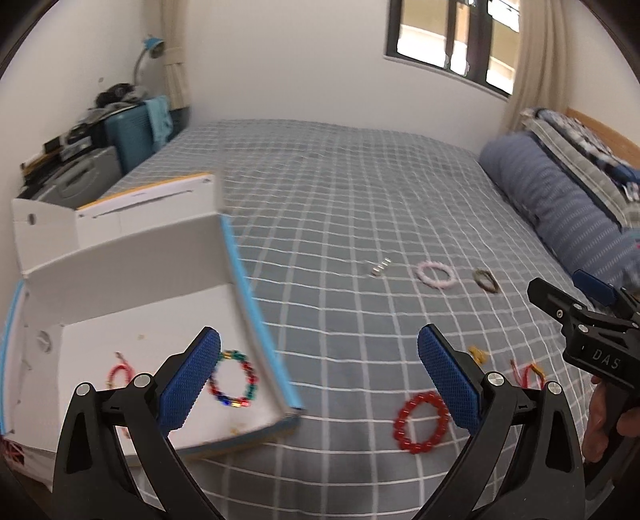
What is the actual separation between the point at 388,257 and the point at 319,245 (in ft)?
0.413

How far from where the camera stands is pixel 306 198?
23.00 inches

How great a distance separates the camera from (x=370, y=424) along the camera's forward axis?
216 mm

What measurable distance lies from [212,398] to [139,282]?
0.180 m

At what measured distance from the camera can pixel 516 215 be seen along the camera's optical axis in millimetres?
685

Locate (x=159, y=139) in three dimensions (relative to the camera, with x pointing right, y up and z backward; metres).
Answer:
(-0.710, 0.548, -0.823)

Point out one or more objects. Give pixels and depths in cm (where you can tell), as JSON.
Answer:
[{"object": "window", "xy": [452, 40]}, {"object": "bed", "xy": [340, 199], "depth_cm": 59.6}, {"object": "box", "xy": [140, 320], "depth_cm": 27.2}]

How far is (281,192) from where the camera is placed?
0.604 metres

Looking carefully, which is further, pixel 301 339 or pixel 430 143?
pixel 430 143

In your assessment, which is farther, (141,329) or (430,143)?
(430,143)

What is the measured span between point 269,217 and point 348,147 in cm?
57.5

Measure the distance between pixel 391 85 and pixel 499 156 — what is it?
1.916 ft

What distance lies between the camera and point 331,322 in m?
0.312

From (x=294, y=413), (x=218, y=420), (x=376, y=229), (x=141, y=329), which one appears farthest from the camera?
(x=376, y=229)

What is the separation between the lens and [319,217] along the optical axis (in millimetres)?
517

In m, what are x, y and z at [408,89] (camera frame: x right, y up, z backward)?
(0.423, 0.816, -0.895)

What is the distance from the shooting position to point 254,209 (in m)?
0.525

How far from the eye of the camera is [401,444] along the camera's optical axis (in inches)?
7.66
